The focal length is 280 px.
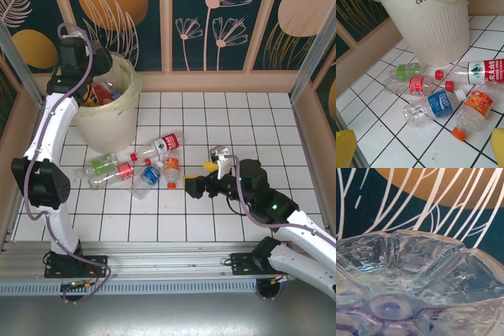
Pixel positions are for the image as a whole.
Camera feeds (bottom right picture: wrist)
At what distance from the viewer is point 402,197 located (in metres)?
0.278

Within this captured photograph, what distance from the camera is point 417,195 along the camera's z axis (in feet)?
0.910

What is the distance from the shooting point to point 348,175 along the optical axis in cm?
26.0

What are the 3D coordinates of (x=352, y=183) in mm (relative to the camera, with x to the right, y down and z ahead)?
(-64, -64, 266)

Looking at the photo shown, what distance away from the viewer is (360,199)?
0.277 meters

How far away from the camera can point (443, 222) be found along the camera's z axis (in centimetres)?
29.9

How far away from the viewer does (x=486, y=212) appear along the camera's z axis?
0.961 feet

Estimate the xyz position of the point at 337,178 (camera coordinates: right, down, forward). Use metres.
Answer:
(-0.077, -0.069, 0.262)

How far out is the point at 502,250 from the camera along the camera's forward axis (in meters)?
0.328

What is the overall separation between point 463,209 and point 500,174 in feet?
0.148

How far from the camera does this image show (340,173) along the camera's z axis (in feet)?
0.849

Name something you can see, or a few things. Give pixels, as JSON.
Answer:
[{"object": "clear plastic bottle", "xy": [390, 315]}]

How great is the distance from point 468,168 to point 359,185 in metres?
0.101

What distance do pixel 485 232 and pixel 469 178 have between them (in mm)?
67
